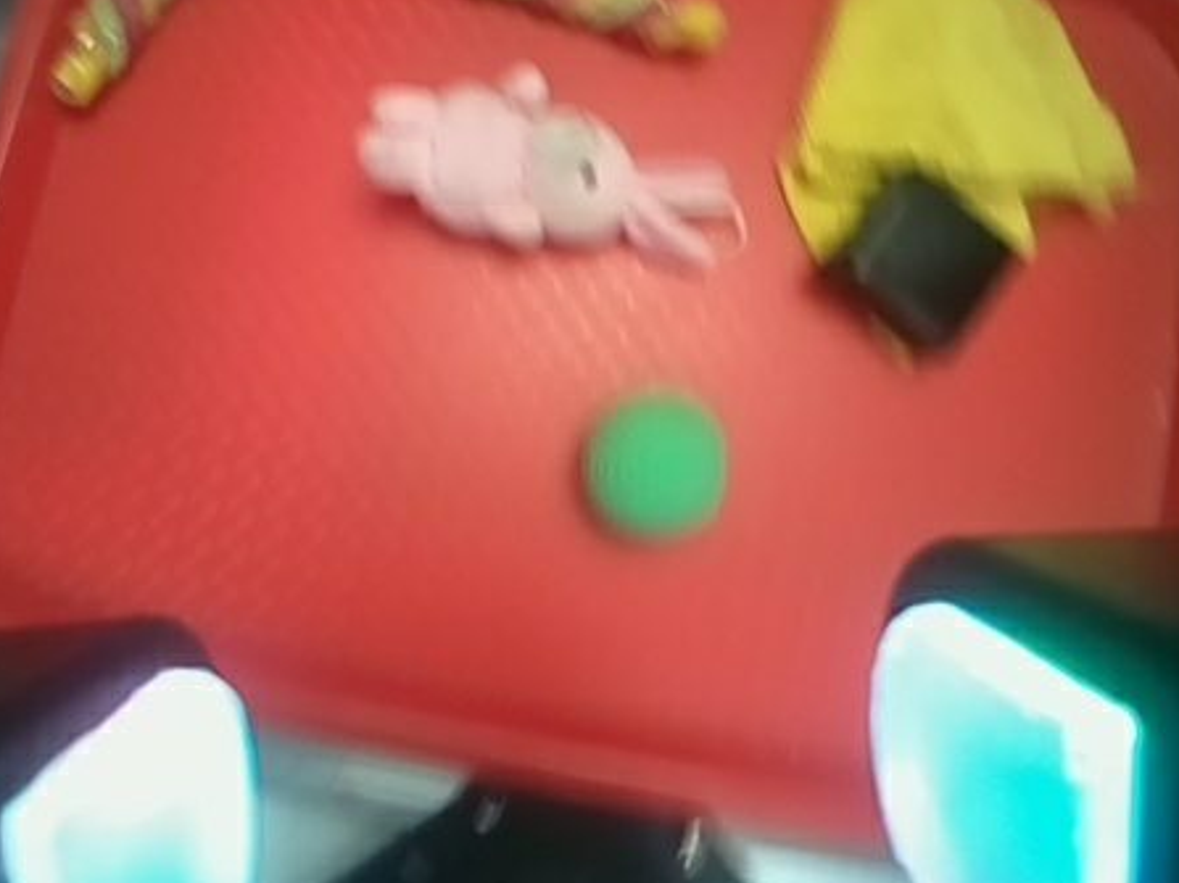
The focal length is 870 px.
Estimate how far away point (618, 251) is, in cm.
27.0
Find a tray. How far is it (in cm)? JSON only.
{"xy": [228, 399], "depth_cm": 26.0}
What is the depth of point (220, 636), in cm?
25.3
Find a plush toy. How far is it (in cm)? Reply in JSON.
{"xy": [520, 170], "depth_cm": 24.5}
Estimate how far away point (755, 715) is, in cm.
26.1
